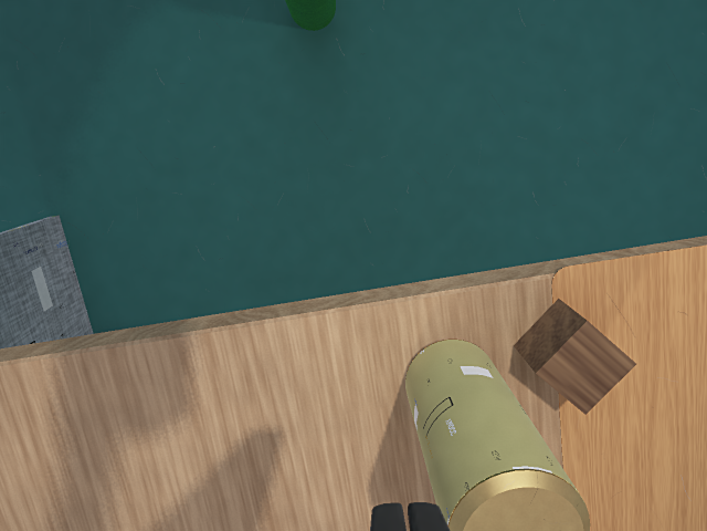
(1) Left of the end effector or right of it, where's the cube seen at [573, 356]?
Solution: right
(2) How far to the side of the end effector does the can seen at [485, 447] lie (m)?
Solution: right: 0.04 m
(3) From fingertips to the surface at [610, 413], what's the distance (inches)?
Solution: 11 in
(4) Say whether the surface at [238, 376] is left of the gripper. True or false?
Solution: true
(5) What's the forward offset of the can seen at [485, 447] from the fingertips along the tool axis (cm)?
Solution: 10 cm
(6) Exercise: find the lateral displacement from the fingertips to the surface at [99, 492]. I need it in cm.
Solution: left: 16 cm
